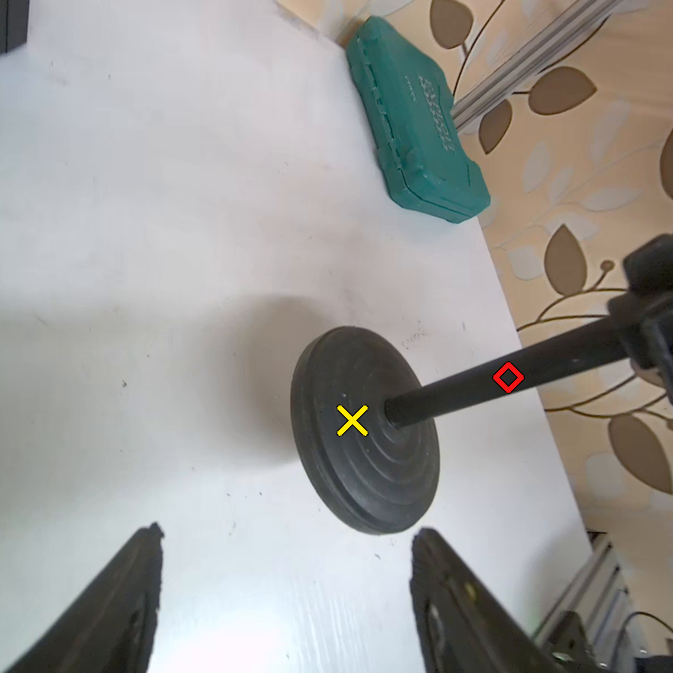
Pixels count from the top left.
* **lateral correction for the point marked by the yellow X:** right
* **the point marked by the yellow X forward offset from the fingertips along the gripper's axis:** 10.1 cm
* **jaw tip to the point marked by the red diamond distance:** 13.2 cm
